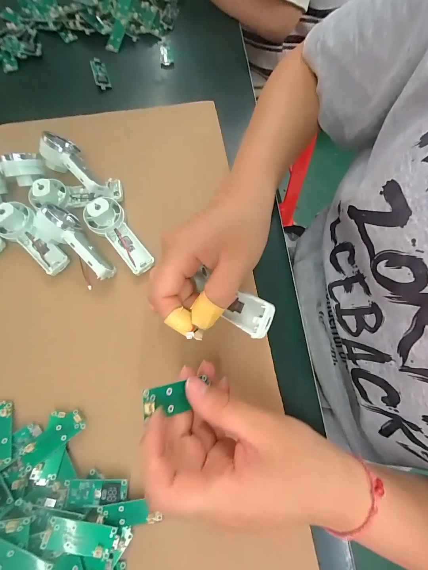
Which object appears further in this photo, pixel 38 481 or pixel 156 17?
pixel 156 17

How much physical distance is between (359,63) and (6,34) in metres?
0.455

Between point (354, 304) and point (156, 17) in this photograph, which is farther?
point (156, 17)

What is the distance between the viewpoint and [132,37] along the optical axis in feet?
1.233

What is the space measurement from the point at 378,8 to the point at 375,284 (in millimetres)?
204

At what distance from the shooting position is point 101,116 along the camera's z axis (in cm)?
32.9

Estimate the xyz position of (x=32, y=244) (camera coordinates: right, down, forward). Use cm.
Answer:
(-18.9, -4.2, 27.1)

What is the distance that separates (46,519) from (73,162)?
0.309m

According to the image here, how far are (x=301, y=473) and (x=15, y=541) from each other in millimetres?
200

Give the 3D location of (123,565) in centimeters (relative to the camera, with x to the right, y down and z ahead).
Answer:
(-6.9, 21.1, 19.6)

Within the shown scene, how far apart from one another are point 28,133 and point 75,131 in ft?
0.179

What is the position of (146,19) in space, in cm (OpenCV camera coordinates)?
(-9.6, -38.1, 37.3)

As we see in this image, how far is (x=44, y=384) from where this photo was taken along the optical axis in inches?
9.29

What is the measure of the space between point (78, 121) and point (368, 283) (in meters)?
0.378

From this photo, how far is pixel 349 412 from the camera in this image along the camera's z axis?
0.274 m

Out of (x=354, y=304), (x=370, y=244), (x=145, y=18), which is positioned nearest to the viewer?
(x=370, y=244)

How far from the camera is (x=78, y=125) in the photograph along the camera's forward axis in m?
0.326

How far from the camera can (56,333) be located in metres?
0.252

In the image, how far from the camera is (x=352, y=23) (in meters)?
0.210

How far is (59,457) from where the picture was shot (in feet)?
0.695

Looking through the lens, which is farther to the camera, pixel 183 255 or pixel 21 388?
pixel 21 388

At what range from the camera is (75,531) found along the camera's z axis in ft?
0.623

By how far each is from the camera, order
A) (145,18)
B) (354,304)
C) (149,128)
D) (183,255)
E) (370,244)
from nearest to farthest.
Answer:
1. (183,255)
2. (370,244)
3. (354,304)
4. (149,128)
5. (145,18)
